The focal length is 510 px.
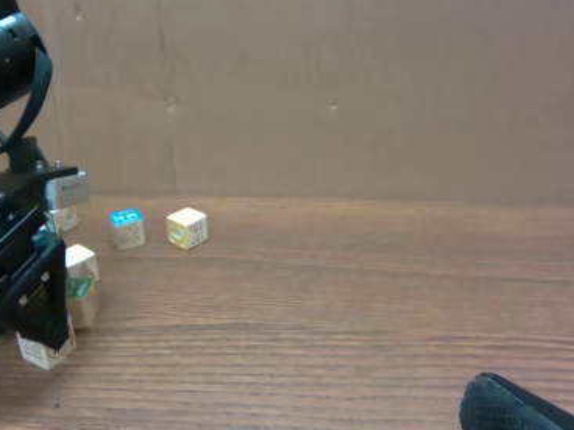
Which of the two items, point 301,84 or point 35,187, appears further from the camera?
point 301,84

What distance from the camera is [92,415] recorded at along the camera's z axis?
0.317 meters

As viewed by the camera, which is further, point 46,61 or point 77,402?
point 77,402

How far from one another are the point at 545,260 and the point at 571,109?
0.182 meters

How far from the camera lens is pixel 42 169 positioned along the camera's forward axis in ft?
1.126

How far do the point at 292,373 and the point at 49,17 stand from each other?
1.575ft

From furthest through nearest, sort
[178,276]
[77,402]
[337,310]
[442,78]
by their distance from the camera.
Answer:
[442,78]
[178,276]
[337,310]
[77,402]

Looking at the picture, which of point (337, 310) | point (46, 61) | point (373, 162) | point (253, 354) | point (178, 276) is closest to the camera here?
point (46, 61)

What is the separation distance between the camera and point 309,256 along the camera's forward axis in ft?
1.676

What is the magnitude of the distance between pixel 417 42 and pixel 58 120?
0.432 m

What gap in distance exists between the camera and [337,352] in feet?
1.256

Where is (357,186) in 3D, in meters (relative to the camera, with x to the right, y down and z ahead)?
(0.084, -0.035, 0.630)

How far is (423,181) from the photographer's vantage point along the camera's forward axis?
62.5cm

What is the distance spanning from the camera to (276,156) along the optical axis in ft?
2.022

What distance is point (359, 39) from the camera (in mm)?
558

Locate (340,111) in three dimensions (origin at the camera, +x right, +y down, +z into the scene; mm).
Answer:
(60, -119, 591)

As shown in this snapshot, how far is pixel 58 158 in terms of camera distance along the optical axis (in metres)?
0.630

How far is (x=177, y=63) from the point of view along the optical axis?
22.54 inches

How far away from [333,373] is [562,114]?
411 millimetres

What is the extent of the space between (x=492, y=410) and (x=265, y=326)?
325 millimetres

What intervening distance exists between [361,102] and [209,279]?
0.271m

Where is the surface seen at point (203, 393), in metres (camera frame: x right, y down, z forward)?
(-0.057, 0.122, 0.340)

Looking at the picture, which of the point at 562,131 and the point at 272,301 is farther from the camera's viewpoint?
the point at 562,131
